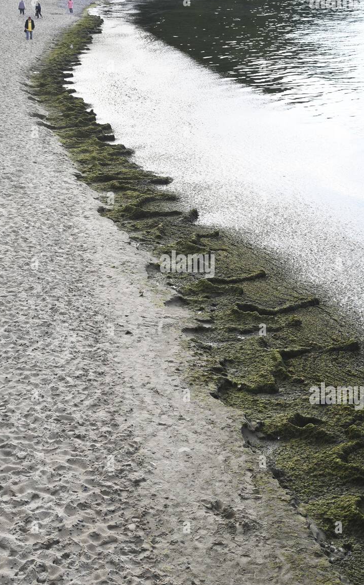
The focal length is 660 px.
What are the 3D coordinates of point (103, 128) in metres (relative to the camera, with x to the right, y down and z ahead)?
(-2.90, -6.00, 24.34)

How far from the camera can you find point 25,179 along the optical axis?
17.3 m

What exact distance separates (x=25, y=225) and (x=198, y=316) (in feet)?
15.8

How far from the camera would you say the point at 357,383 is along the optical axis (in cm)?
1035

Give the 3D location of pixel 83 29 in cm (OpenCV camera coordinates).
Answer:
(-728, -1951, 4921)

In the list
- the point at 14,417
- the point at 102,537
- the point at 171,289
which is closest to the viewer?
the point at 102,537

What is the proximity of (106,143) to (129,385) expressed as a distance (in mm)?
14856

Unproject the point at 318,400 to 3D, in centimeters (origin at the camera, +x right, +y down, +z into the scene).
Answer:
(204, 162, 997)

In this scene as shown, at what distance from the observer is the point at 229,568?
6.86 metres

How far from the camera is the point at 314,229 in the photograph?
16.1 metres

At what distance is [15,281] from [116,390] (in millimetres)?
3737

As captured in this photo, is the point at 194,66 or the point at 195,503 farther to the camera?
the point at 194,66

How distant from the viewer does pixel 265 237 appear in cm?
1567

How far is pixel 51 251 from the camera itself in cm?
1351

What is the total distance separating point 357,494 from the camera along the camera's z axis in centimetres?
822

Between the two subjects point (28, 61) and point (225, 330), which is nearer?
point (225, 330)

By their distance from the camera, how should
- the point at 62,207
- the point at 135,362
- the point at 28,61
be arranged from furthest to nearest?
1. the point at 28,61
2. the point at 62,207
3. the point at 135,362

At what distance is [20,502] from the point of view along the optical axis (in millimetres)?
7304

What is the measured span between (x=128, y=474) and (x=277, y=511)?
5.88ft

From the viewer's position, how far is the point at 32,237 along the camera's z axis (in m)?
14.0

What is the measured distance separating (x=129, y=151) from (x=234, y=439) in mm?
15035

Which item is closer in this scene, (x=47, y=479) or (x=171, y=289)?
(x=47, y=479)

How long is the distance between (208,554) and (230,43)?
43103mm
